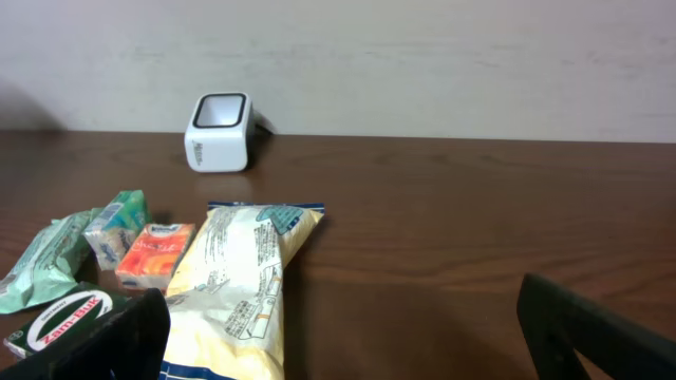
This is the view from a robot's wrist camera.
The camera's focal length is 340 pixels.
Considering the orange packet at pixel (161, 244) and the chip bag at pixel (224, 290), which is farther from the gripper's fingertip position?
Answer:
the orange packet
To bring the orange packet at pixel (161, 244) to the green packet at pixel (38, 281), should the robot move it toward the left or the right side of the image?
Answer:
left
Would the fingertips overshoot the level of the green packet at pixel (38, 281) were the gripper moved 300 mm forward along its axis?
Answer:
yes
